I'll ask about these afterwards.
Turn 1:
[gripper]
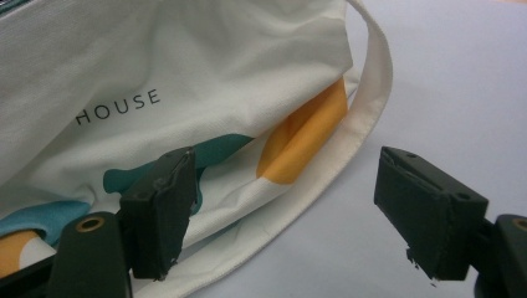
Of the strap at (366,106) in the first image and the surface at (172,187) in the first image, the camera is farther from the strap at (366,106) in the first image.
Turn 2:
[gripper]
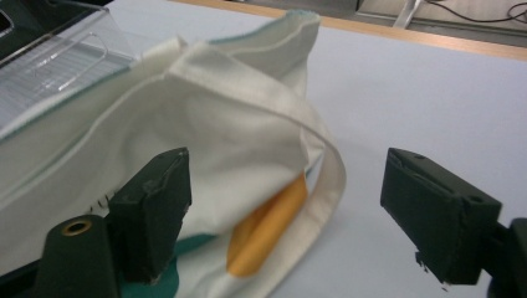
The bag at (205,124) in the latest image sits 17.6 cm from the camera.
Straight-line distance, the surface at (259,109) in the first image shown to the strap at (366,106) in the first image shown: 7.1 cm.
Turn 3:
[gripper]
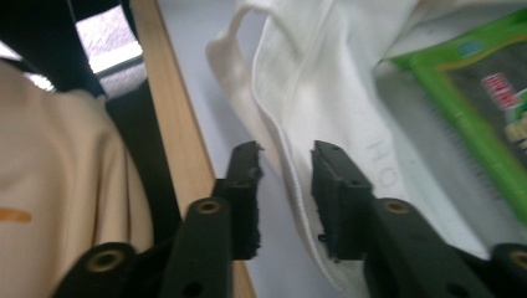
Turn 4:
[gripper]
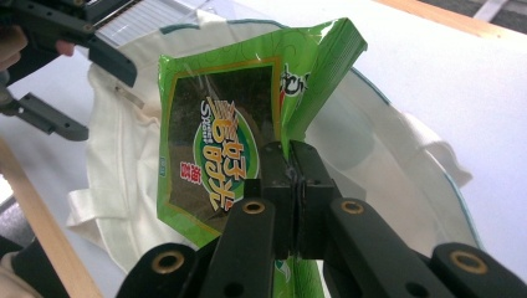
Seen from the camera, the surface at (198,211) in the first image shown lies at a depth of 17.4 cm.
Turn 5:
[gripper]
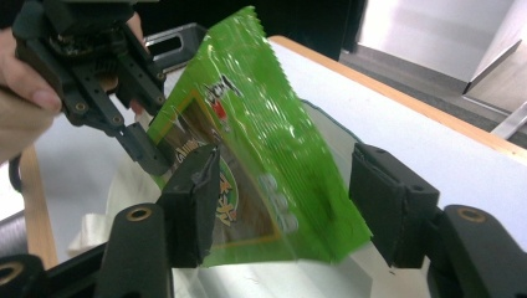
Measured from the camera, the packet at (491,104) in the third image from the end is 14.8 cm away.
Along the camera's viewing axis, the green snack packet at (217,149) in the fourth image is 15.5 cm out.
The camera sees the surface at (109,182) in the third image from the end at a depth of 27.5 cm.
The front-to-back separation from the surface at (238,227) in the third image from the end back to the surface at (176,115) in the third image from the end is 15.0 cm.
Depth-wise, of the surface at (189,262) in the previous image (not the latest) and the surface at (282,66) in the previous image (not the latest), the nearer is the surface at (189,262) in the previous image (not the latest).
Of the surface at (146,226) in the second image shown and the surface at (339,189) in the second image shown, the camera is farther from the surface at (339,189) in the second image shown.
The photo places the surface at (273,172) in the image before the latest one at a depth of 8.6 cm.
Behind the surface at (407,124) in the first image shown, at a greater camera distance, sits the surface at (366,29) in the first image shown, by 9.2 cm.
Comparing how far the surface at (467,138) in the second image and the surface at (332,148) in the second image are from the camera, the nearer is the surface at (332,148) in the second image.
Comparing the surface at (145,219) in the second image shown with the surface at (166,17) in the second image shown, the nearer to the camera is the surface at (145,219) in the second image shown.
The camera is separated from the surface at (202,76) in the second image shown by 14.6 cm.
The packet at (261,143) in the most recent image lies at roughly 13.0 cm from the camera.
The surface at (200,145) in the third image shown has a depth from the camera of 21.1 cm.
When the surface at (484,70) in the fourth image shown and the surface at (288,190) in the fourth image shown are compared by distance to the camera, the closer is the surface at (288,190) in the fourth image shown.
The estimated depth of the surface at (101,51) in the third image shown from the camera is 128.1 cm.
